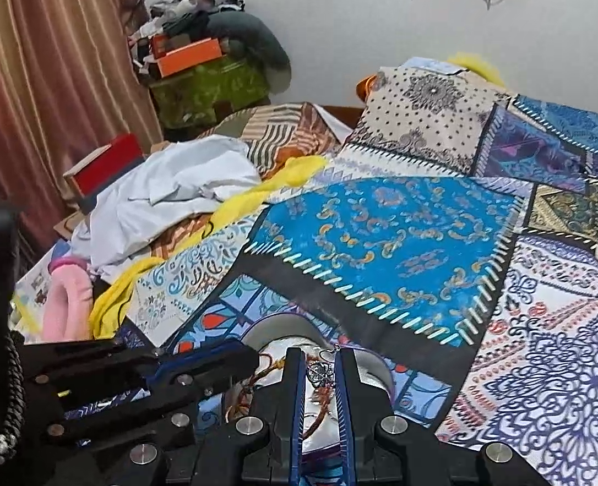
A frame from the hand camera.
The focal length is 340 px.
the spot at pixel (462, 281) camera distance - 24.4 centimeters.
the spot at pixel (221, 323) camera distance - 25.6 centimeters.
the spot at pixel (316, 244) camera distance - 29.1 centimeters.
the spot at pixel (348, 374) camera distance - 9.9 centimeters.
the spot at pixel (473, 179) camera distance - 39.3 centimeters.
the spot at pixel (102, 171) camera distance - 99.7 centimeters.
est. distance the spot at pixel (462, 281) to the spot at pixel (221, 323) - 19.3 centimeters.
